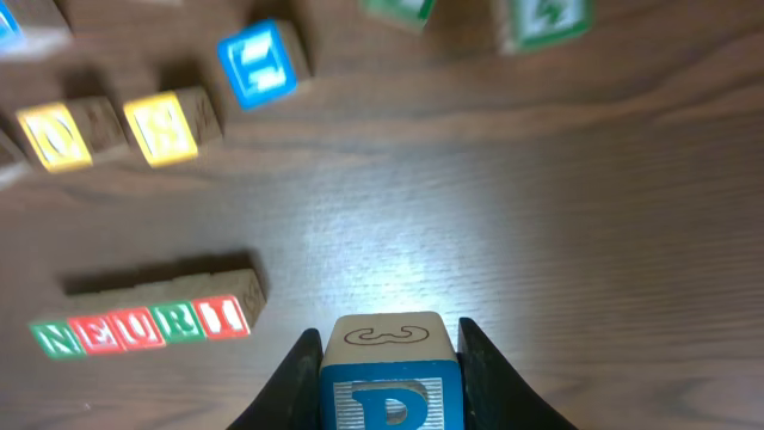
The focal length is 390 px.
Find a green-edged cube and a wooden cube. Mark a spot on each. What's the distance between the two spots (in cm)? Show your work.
Green-edged cube: pixel (54, 335), depth ≈ 25.4 cm
Wooden cube: pixel (171, 117), depth ≈ 19.0 cm
Gap in the image plane ≈ 17.1 cm
Depth gap = 25.4 - 19.0 = 6.4 cm
Distance = sqrt(gap in the image plane^2 + depth gap^2) = sqrt(17.1^2 + 6.4^2) = 18.3 cm
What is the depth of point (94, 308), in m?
0.253
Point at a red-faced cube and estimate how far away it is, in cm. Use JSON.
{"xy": [134, 323], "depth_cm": 24.6}
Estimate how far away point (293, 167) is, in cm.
22.7
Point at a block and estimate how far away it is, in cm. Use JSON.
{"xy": [260, 54], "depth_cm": 17.5}
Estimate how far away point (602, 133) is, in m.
0.205
